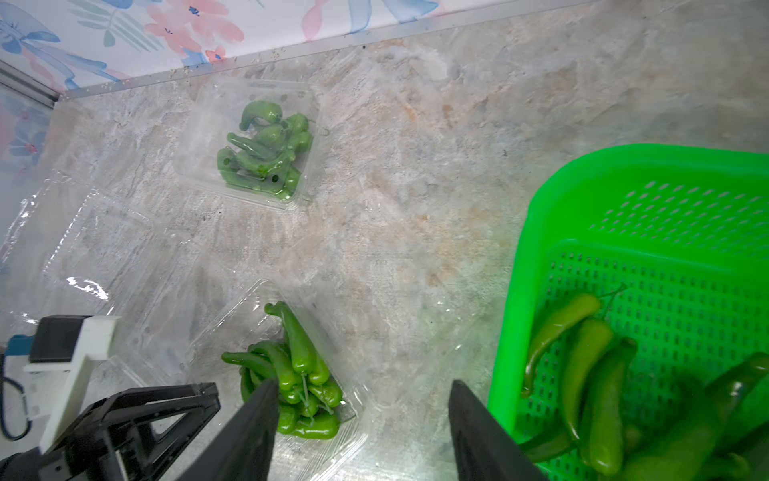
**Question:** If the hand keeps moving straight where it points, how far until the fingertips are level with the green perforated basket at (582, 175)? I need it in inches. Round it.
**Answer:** 5

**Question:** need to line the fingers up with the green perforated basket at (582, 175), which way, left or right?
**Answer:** right

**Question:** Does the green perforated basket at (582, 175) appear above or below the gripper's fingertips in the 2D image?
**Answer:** above

